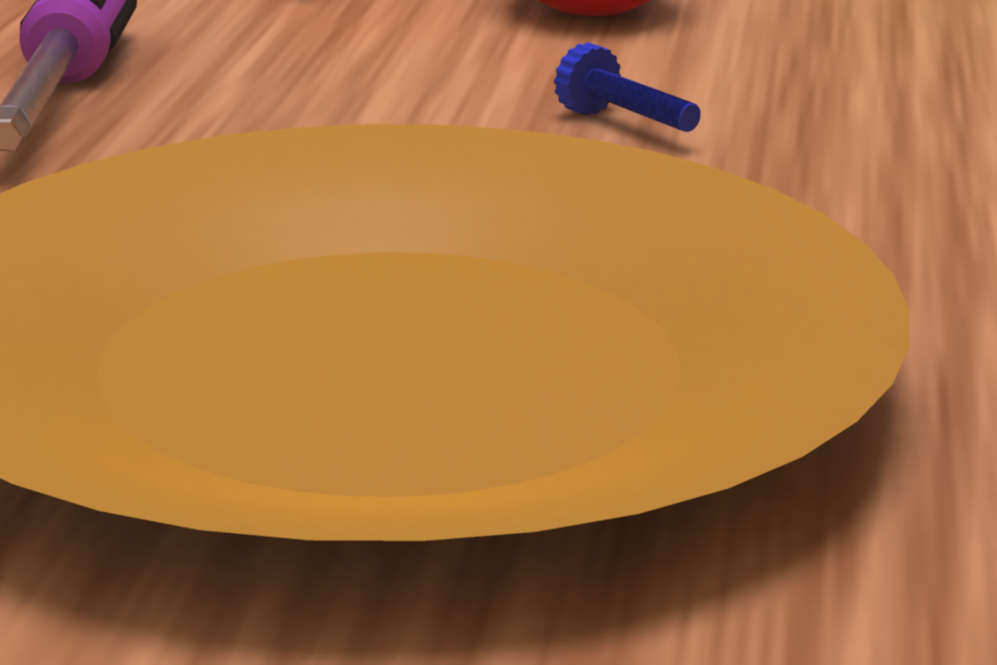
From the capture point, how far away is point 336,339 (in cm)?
45.5

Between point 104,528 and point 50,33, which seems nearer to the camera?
point 104,528

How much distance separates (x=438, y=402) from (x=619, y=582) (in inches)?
2.73

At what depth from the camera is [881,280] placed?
0.45m

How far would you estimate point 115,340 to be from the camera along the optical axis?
45.4cm

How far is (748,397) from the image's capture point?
1.370 ft

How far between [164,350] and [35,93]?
0.14 metres

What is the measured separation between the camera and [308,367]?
443 mm

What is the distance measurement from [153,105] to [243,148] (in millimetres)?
96

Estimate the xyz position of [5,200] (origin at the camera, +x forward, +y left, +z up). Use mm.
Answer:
(484, 108, 29)

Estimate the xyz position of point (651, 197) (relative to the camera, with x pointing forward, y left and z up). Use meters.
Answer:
(0.503, -0.035, 0.031)

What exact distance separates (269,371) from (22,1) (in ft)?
1.00

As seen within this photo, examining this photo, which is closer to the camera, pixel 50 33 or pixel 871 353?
pixel 871 353

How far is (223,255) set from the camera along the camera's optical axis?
49.2 cm

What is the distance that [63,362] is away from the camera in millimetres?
438

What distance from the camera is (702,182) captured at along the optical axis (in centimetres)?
50.3
